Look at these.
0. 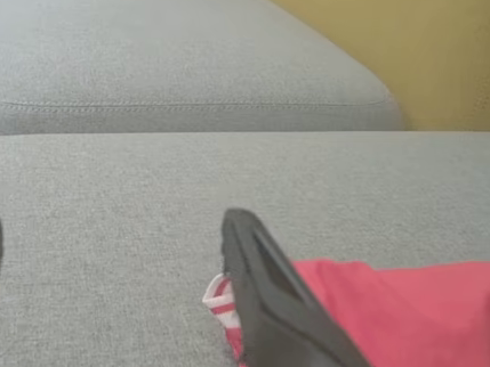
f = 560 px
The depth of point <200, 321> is 0.28 m.
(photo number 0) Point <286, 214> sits 0.38 m from the camera.
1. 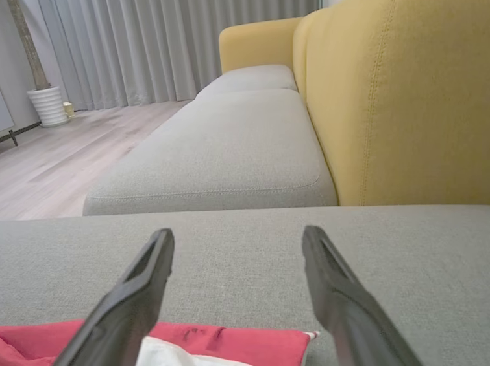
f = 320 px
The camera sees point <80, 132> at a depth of 2.87 m.
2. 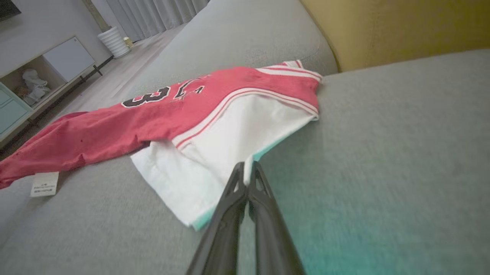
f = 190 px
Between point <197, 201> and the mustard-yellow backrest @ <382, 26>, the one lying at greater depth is the mustard-yellow backrest @ <382, 26>.
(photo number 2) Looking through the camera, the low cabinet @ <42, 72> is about 1.88 m away.
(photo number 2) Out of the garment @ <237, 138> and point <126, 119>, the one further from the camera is point <126, 119>.
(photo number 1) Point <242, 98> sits 1.40 m from the camera.
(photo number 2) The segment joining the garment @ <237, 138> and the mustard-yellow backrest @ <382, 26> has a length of 0.32 m.
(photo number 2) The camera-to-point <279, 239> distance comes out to 0.06 m.
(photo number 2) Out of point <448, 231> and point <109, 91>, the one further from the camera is point <109, 91>.
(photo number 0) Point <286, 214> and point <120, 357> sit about 0.16 m from each other.
